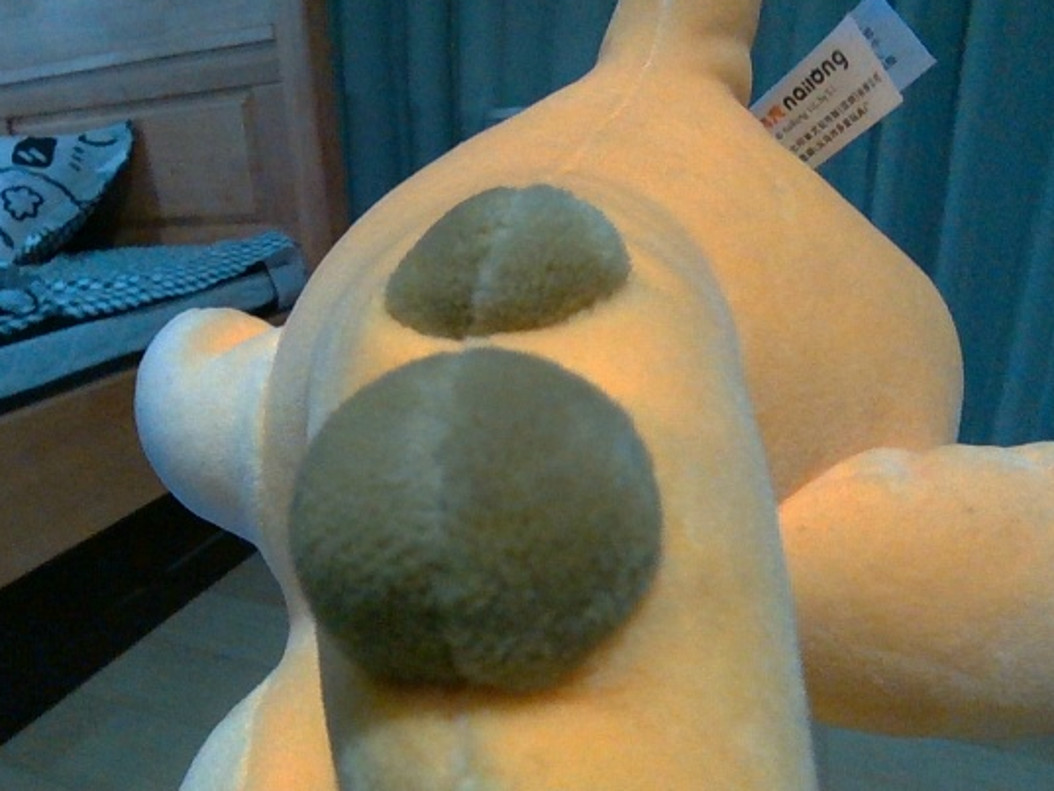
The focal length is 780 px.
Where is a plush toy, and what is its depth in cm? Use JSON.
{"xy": [527, 591], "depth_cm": 6.7}
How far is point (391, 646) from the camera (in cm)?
6.8
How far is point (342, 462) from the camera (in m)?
0.072
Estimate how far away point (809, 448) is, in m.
0.114
